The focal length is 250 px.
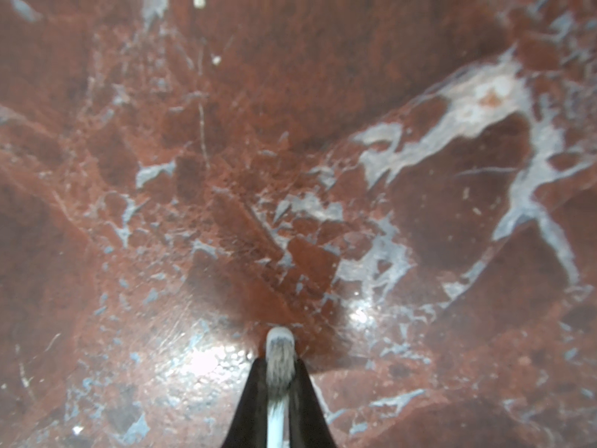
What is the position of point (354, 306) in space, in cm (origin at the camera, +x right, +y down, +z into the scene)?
(2.0, 2.8, 9.3)

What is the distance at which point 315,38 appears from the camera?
74mm

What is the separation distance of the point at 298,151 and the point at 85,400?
127 mm

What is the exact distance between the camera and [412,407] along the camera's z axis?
10.5 cm

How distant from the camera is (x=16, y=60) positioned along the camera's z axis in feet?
0.225

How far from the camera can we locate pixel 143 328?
0.298 ft

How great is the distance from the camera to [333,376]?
100 millimetres

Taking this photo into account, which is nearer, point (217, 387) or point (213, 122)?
point (213, 122)

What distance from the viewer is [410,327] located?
9.7cm

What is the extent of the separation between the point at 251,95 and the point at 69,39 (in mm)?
55

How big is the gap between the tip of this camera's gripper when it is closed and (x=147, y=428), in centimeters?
6.4

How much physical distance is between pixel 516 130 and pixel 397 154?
3.6 centimetres

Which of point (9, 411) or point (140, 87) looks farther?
point (9, 411)

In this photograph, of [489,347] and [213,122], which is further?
[489,347]

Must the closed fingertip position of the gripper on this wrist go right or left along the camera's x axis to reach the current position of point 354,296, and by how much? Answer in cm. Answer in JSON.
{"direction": "right", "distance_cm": 2.8}

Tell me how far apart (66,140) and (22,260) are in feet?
0.149

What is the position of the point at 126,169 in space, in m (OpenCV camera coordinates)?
(-0.056, -0.017, 0.078)

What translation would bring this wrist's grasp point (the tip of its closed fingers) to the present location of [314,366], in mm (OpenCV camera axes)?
(14, 0, 4)

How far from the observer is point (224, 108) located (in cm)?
7.6

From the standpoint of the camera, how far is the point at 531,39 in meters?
0.078

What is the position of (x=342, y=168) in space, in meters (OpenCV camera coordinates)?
(0.014, -0.017, 0.082)

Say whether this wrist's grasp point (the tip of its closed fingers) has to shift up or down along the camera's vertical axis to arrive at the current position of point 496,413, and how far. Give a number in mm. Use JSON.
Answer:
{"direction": "down", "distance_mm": 19}

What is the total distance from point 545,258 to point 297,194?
0.285 feet

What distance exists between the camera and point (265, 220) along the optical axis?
84 millimetres

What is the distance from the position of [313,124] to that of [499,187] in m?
0.063
